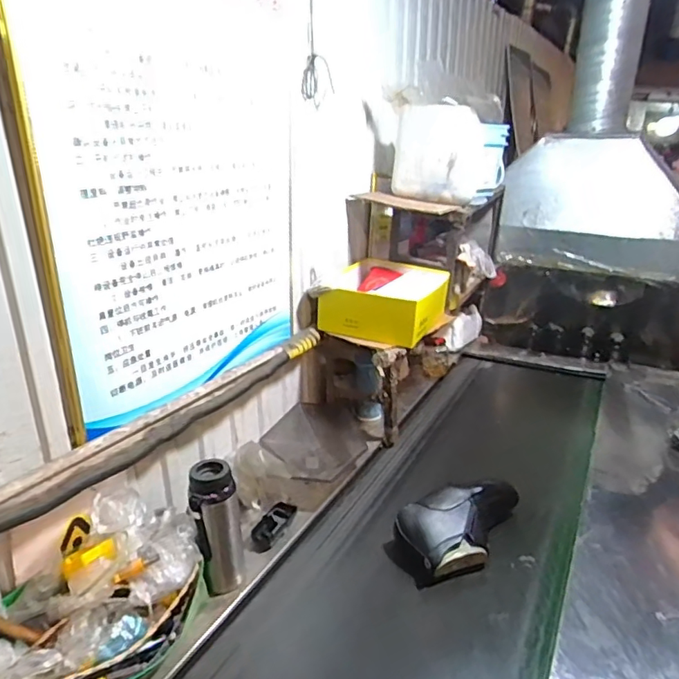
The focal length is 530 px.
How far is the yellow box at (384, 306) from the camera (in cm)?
145.5
